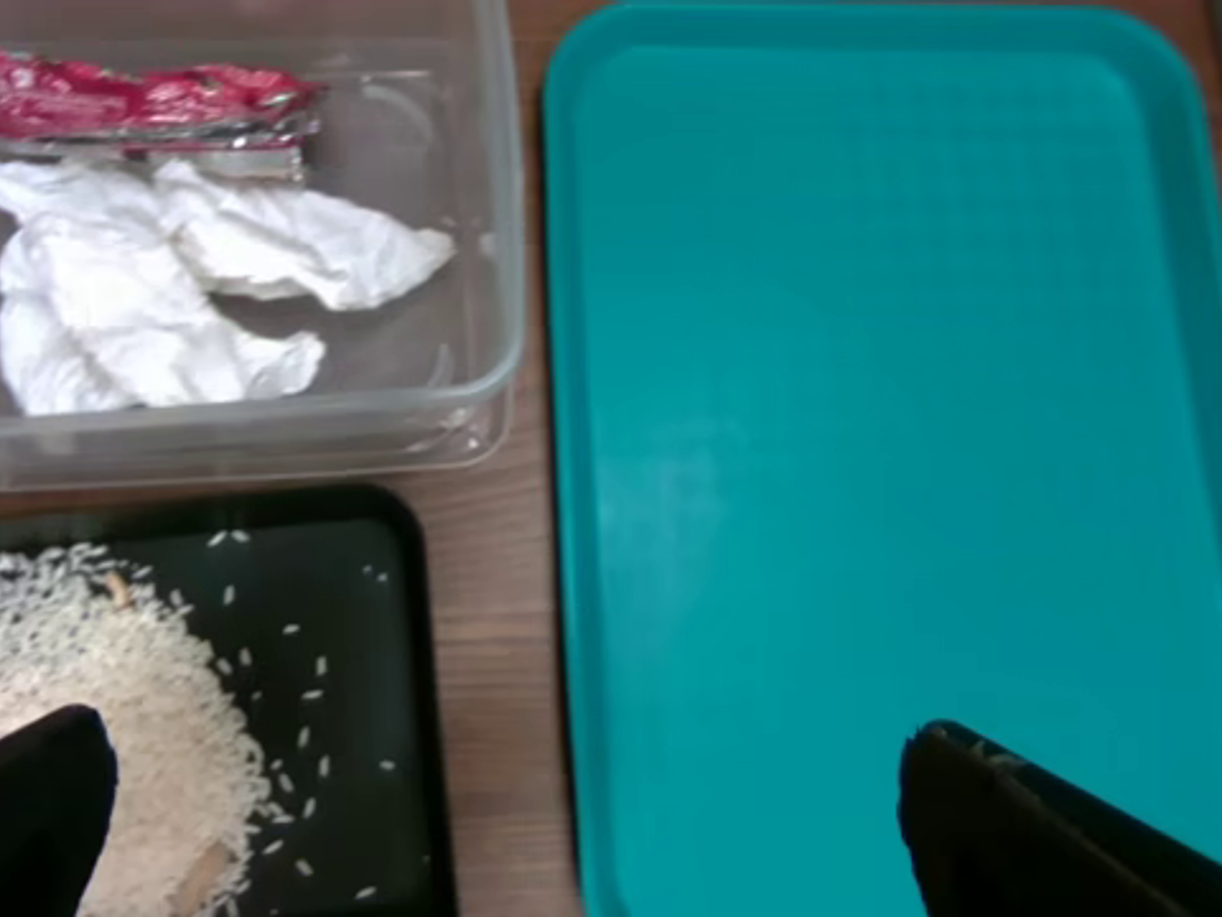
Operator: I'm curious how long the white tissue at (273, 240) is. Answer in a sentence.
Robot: It measures roughly 98 mm.
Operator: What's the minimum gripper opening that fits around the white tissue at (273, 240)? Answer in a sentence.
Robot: I'd say 42 mm.
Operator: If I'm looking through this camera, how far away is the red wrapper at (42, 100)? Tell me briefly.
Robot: Around 303 mm.
